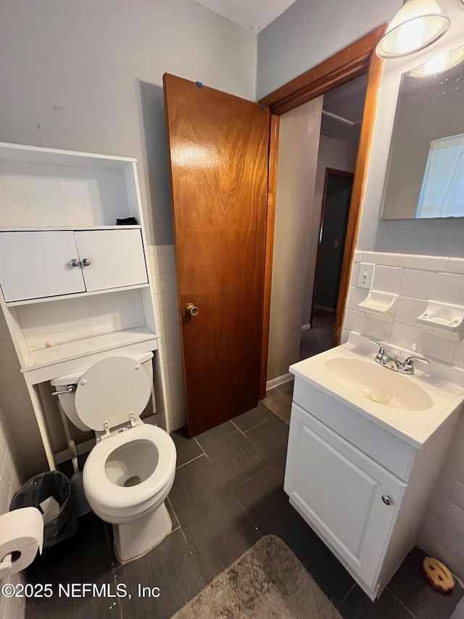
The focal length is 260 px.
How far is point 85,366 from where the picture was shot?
1.23 m

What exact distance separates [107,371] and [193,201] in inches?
38.3

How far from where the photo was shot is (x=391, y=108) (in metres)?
1.01

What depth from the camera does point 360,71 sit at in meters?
1.14

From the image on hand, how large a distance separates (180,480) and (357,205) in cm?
173

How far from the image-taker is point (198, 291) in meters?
1.51

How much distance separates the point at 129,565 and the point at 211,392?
0.90 metres

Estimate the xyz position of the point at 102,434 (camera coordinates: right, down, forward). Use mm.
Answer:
(-654, 631, 1291)

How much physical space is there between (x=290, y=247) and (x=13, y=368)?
73.7 inches

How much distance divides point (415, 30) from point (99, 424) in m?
1.98

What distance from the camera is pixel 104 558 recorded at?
1.13 meters

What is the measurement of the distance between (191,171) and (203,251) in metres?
0.41

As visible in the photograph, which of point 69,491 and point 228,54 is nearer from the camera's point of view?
point 69,491

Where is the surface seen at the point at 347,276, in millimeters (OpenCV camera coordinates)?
(577, -166, 1273)

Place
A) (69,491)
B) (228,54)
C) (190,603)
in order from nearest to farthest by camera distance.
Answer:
1. (190,603)
2. (69,491)
3. (228,54)

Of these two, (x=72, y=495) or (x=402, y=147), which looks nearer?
(x=402, y=147)

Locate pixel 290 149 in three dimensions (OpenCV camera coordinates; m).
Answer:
(0.41, -1.11, 1.77)

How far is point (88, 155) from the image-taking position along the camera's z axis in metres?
1.07

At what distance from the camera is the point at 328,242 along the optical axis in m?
3.98

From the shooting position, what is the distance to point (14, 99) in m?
1.04

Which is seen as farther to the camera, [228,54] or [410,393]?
[228,54]

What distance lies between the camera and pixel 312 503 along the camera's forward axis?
1139 millimetres

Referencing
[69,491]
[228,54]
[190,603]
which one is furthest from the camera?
[228,54]
